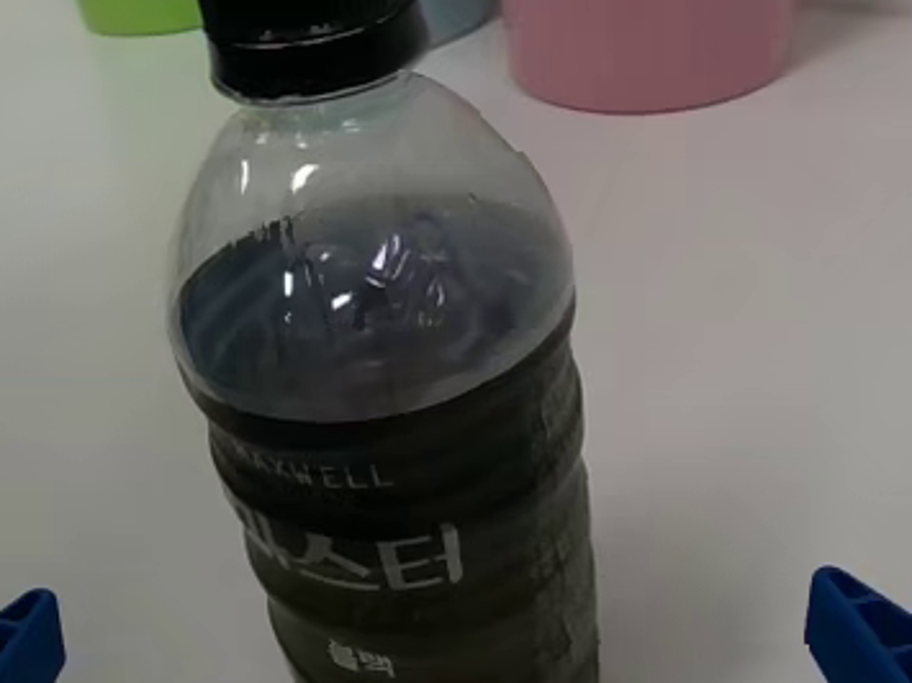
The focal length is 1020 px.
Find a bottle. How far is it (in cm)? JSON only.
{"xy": [373, 329], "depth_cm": 14.6}
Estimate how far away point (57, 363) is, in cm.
38.1
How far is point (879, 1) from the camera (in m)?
0.56
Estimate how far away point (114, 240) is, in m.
0.46
